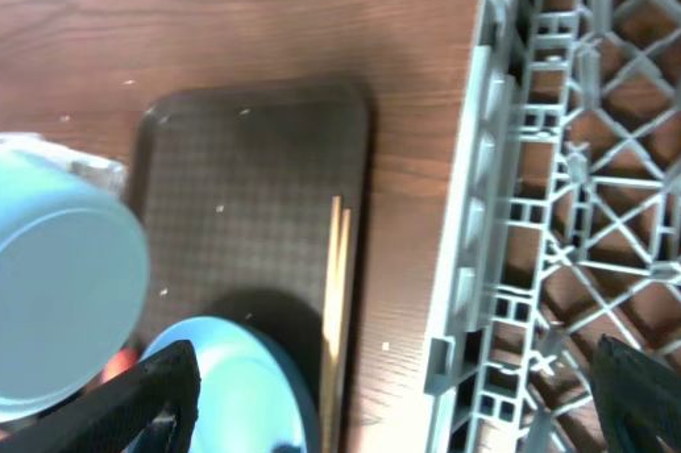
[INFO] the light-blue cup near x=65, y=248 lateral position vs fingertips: Left: 13.8 cm.
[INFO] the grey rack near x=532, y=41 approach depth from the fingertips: 25.5 cm.
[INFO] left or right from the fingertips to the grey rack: Right.
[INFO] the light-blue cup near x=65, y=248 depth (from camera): 17.5 cm.
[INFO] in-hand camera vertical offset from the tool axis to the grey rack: Up: 6.0 cm.
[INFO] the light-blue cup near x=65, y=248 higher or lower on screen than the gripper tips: Higher.
